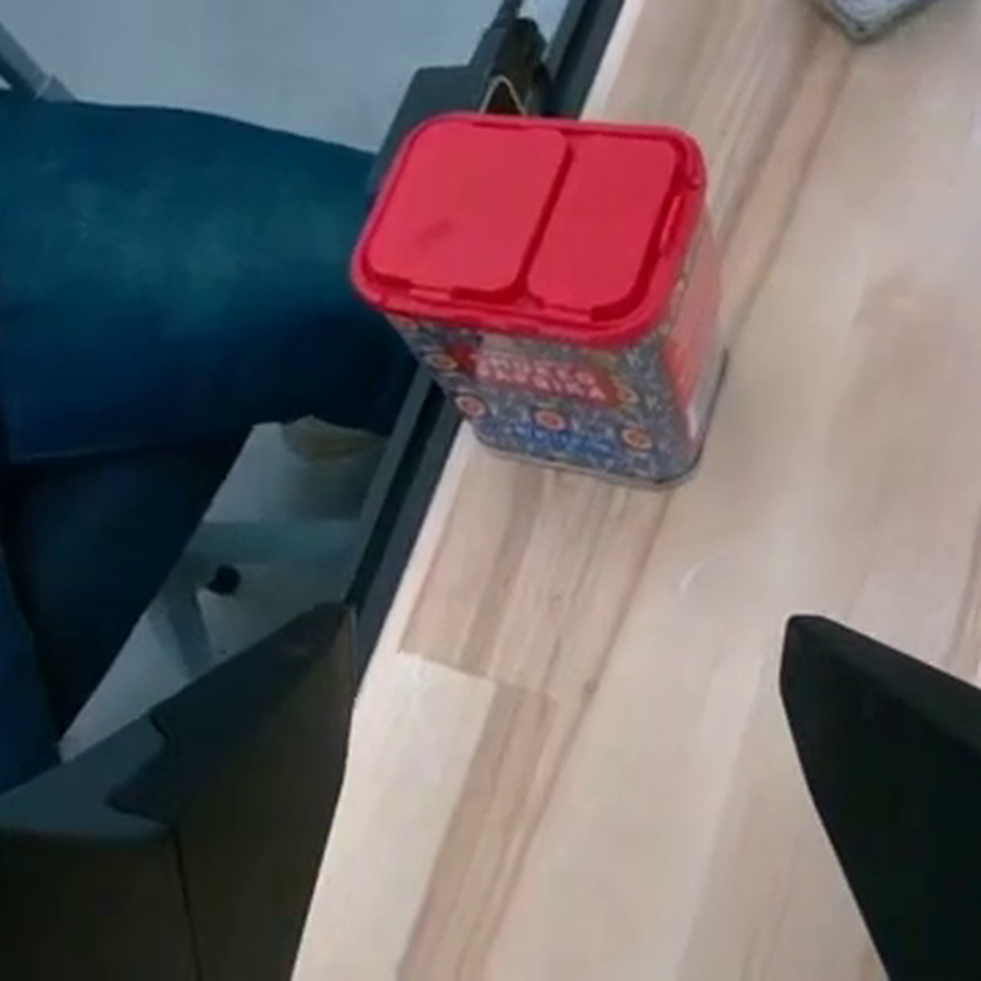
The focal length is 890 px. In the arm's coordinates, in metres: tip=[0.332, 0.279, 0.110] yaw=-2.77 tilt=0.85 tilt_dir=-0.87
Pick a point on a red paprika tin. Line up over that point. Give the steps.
Red paprika tin: pixel (538, 249)
Where the gripper would land: (702, 765)
Error right in the image ≈ -0.011 m
Error up in the image ≈ 0.086 m
Image right, in the arm's axes = (cos(yaw), sin(yaw)) = (cos(-2.77), sin(-2.77)) = (-0.932, -0.363)
Image up, in the arm's axes = (-sin(yaw), cos(yaw)) = (0.363, -0.932)
Move = error right × image right + error up × image up = -0.011 × (-0.932, -0.363) + 0.086 × (0.363, -0.932) = (0.041, -0.076) m
Goal = tip + move = (0.332, 0.279) + (0.041, -0.076) = (0.373, 0.203) m
Length of the move = √(0.041² + (-0.076)²) = 0.086 m
Lined up to begin with (within 0.02 m)? 0.086 ≥ 0.02, so no
